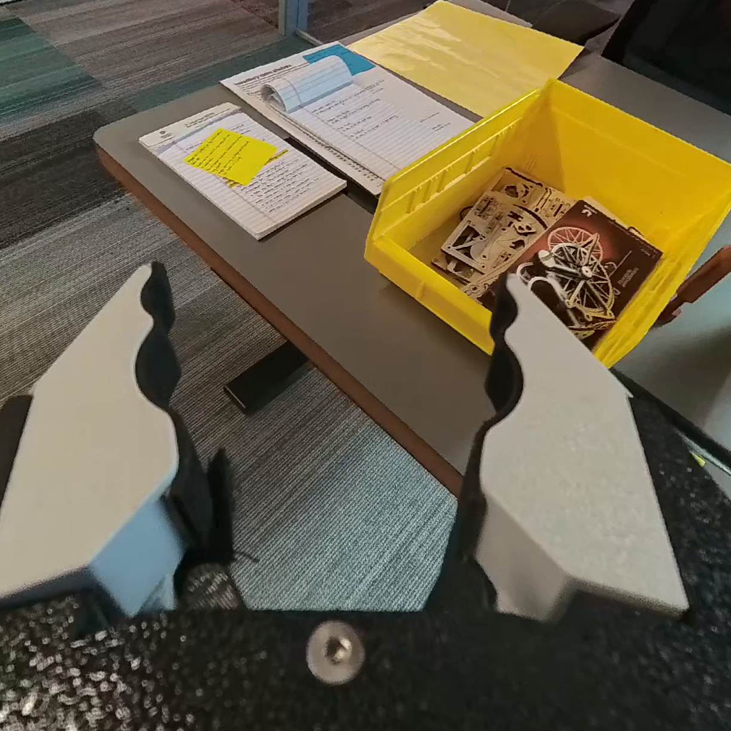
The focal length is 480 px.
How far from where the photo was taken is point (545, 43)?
2.447 feet

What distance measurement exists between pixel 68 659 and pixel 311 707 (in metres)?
0.025

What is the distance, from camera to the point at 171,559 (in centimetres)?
7.2

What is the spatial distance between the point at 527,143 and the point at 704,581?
587 millimetres

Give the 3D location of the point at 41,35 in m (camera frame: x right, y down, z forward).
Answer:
(-1.319, -1.350, 1.727)

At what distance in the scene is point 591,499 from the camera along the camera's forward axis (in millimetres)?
75

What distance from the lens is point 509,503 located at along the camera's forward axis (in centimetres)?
7.3

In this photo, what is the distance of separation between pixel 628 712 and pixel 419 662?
20 mm

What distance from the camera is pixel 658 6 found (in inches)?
34.81

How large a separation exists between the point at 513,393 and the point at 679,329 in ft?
1.573

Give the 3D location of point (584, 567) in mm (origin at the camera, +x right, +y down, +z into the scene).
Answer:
(27, 25, 67)

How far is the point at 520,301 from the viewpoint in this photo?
0.116 m

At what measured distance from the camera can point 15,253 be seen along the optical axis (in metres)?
1.200

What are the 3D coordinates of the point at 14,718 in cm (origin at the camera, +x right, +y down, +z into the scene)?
(-3.3, 3.2, 4.6)

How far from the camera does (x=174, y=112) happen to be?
1.755 ft

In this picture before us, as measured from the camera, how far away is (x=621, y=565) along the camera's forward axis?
0.220 feet

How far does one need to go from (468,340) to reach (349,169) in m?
0.247
